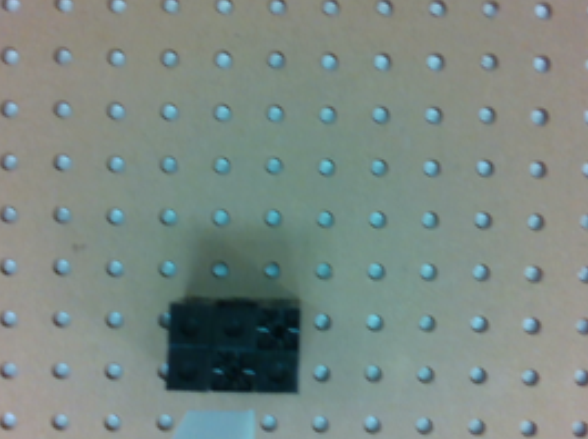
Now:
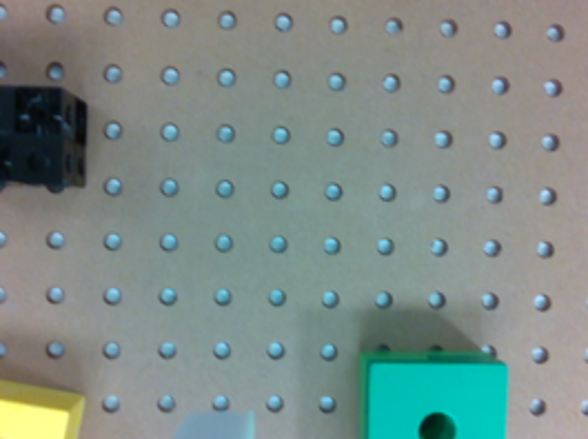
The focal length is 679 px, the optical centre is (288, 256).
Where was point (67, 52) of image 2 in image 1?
[282, 251]
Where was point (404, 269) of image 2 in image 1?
out of view
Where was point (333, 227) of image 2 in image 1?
[530, 411]
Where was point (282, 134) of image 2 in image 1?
[480, 322]
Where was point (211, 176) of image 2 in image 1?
[413, 363]
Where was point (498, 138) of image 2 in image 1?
out of view
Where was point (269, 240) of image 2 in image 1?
[467, 422]
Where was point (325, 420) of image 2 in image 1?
out of view
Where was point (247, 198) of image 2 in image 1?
[446, 383]
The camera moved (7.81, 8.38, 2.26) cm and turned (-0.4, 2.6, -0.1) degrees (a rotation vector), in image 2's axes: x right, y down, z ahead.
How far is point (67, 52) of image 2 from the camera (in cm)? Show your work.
In image 1: (282, 251)
Lens distortion: small
With the camera's turn undone = (282, 251) rotated by (0.4, -2.6, 0.1) degrees = (251, 246)
Shift in y = 246 - 52 = 194 px
Pixels from centre = 246 - 256 = -10 px
Depth = (focal length * move down - pixels from centre * move ahead) / shift = (679 * 8.38 - (-10) * 2.26) / 194 = (5690.02 - (-22.6)) / 194 = 5712.62 / 194 = 29.4 cm
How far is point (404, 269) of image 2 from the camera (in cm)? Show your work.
In image 1: out of view, so can't triangulate
Depth by eye ≈ 30.8 cm
